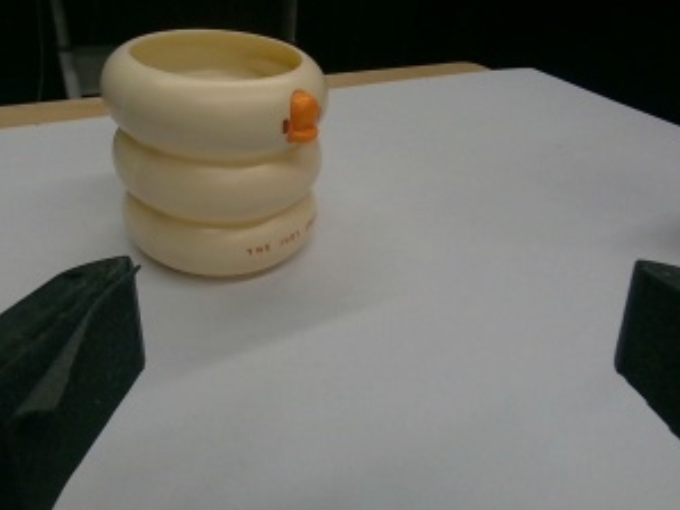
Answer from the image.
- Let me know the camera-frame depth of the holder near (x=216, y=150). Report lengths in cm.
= 20.4
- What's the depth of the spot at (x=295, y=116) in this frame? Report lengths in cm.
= 20.8
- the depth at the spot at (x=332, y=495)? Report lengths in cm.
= 16.8
